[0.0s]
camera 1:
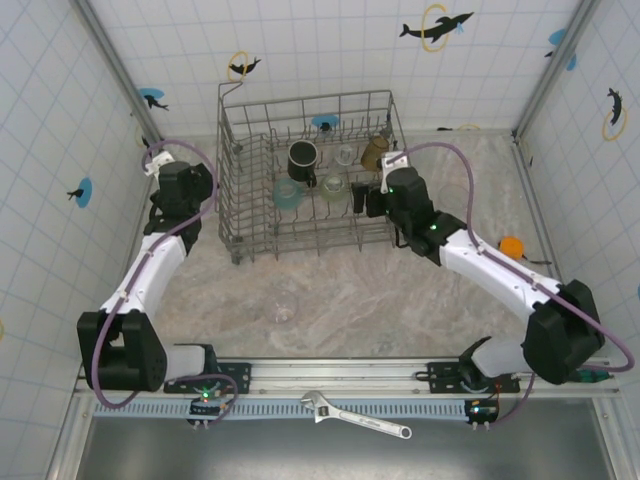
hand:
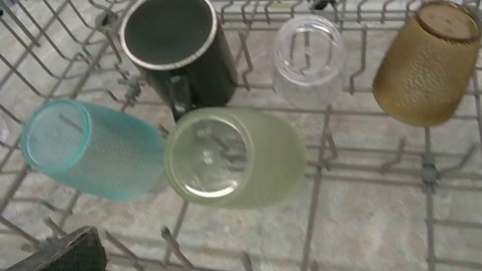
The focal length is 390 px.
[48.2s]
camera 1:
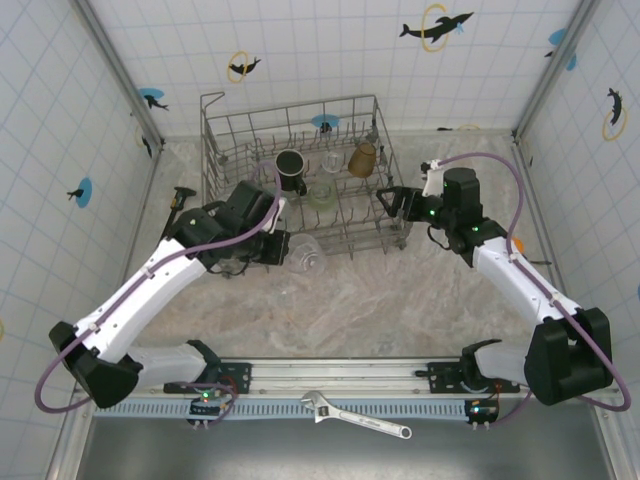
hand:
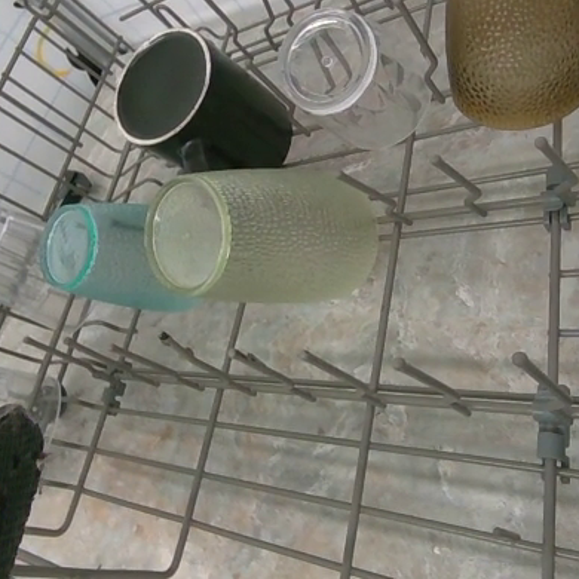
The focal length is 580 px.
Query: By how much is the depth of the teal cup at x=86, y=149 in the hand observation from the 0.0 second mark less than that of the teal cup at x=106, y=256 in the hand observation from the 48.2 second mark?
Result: 7.9 cm
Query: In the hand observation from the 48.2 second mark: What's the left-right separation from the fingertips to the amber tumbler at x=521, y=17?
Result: Right by 8.7 cm
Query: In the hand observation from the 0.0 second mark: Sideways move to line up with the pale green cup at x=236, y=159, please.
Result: Left by 3.2 cm
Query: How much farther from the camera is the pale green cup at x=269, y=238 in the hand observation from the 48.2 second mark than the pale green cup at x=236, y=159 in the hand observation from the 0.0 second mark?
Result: 4.5 cm
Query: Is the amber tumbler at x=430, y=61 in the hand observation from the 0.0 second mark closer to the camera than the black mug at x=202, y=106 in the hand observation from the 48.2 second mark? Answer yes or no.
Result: Yes
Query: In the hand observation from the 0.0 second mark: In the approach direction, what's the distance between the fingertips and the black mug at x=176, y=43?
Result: 23.0 cm
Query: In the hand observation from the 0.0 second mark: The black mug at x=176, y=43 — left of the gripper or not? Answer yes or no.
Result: Yes
